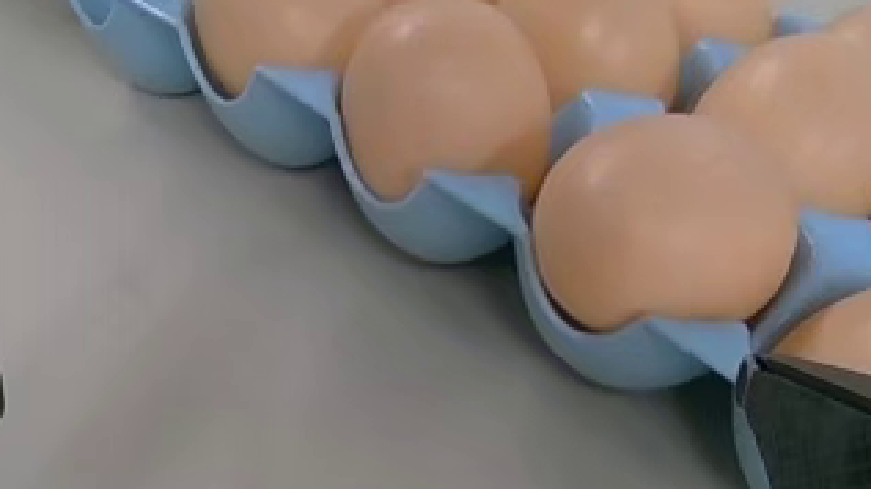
The tan egg located at (x=663, y=218) is approximately 5 cm in width.
